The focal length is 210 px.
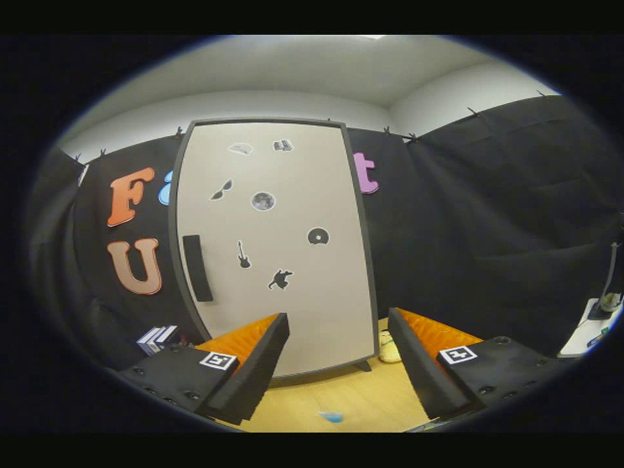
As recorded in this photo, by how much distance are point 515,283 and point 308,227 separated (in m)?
0.917

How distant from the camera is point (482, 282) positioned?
2.393 ft

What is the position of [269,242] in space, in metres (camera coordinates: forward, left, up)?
(0.380, 0.077, -0.018)

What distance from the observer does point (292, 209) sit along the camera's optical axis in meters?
0.400

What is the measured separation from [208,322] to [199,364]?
311 millimetres

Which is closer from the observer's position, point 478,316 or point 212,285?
point 212,285

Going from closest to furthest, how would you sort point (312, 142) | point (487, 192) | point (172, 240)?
point (172, 240) < point (312, 142) < point (487, 192)

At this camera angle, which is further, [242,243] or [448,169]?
[448,169]

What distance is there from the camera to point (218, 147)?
0.361 m

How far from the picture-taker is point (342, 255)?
0.427 m

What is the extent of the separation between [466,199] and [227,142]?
994 mm

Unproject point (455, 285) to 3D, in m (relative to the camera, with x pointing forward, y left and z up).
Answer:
(0.865, -0.713, -0.295)

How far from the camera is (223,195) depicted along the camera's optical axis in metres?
0.358

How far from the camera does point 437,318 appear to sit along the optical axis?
37.16 inches

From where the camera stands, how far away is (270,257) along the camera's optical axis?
0.378 m

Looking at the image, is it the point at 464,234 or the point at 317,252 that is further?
the point at 464,234

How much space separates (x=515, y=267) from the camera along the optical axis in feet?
1.893

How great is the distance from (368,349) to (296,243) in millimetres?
341

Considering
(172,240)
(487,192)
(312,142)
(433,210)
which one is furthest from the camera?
(433,210)

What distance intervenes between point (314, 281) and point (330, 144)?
0.342 meters

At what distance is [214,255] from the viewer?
34.3cm

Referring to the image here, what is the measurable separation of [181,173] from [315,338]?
18.06 inches

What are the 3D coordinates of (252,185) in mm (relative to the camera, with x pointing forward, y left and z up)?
(378, 112, 103)
